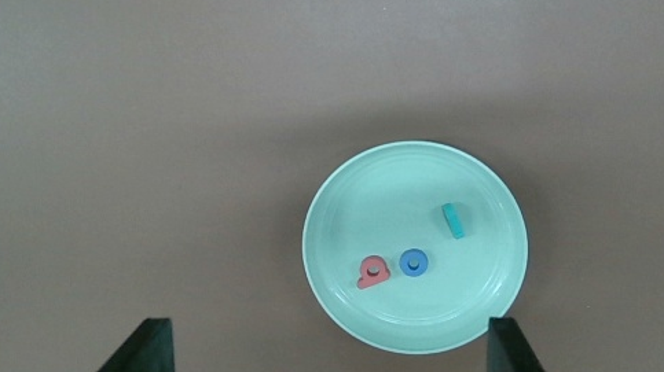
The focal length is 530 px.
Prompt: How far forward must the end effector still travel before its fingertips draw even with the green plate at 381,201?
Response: 0.320 m in the pointing direction.

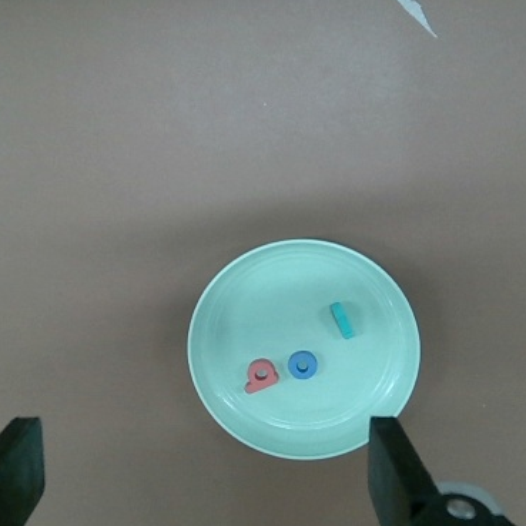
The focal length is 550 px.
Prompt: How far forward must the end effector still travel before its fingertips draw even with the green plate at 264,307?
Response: 0.324 m in the pointing direction.

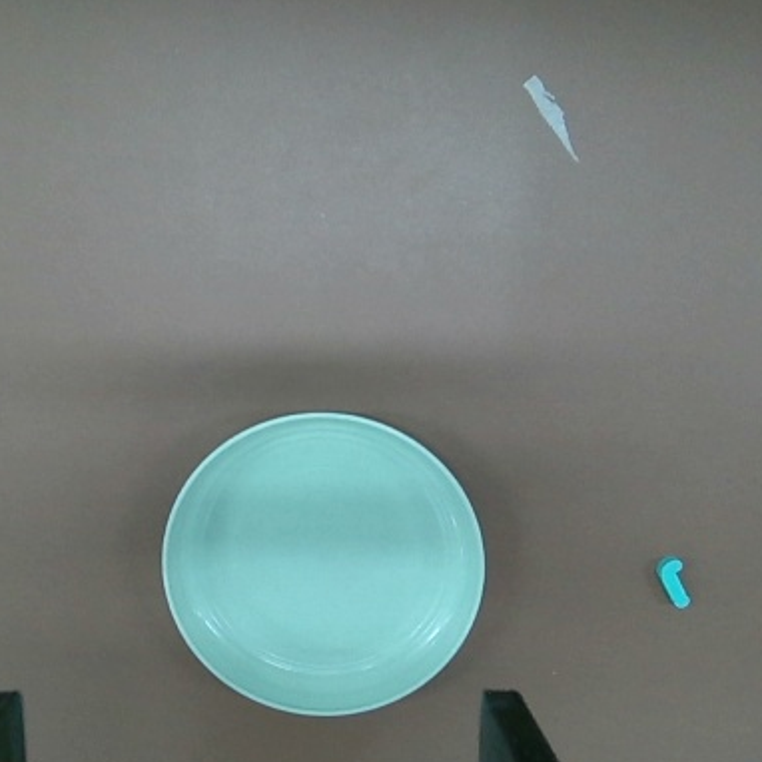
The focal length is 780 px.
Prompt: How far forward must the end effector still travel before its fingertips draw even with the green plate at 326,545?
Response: 0.327 m in the pointing direction.

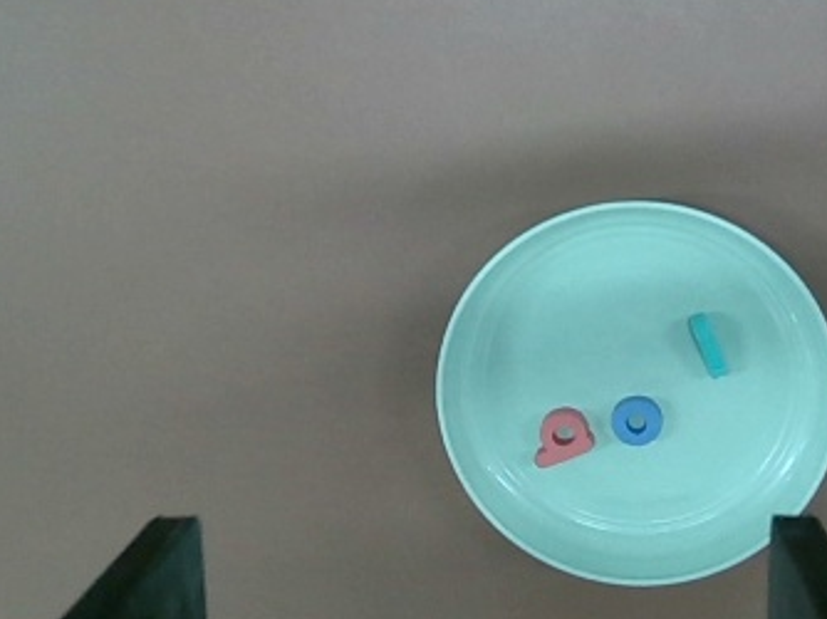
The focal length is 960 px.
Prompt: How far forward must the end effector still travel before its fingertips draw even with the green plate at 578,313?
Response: 0.321 m in the pointing direction.

